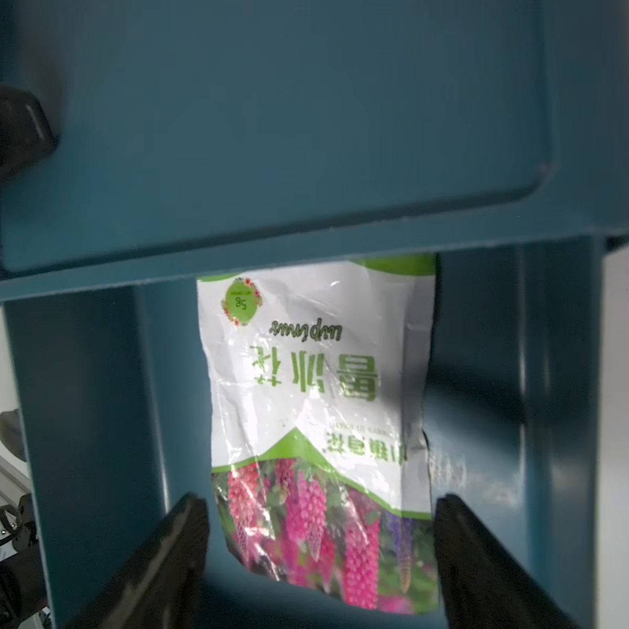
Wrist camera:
how far is the drawer at [90, 408] off the gripper centerline, left or right?
a: right 4.0 inches b: left 4.0 inches
b
How far does the TCP still need to travel forward to reach the level of the seed bag at [313, 381]?
a: 2.1 inches b: 4.4 inches c: 1.0 inches
a
How far is the drawer at [90, 408] beyond where the jaws currently end, along the gripper axis?
a: 2.5 inches b: 4.8 inches
a
